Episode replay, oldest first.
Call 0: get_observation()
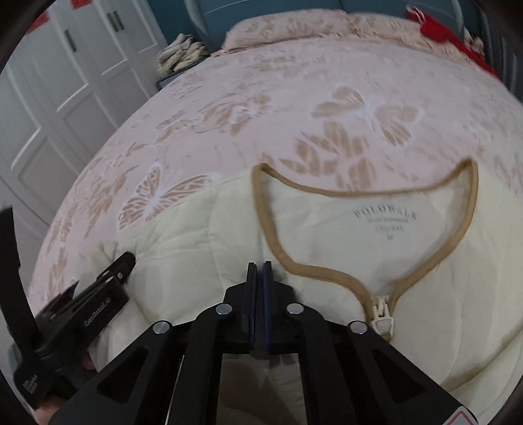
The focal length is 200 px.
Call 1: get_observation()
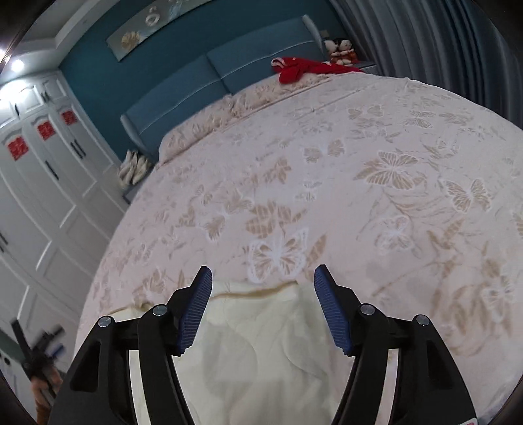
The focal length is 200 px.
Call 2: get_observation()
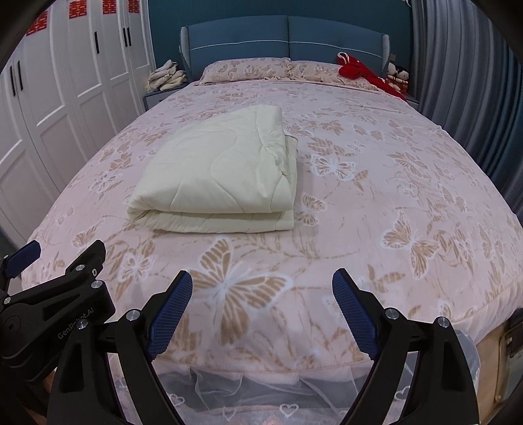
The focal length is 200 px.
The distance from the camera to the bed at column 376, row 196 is 14.2 inches.
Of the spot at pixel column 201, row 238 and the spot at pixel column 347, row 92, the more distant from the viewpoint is the spot at pixel column 347, row 92.
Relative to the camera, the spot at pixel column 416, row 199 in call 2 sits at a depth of 13.9 inches.
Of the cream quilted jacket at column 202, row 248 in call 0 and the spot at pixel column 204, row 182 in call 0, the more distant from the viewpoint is the spot at pixel column 204, row 182 in call 0.
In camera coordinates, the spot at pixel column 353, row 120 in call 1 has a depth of 21.2 inches.
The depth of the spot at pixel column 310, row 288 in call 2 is 9.7 inches.
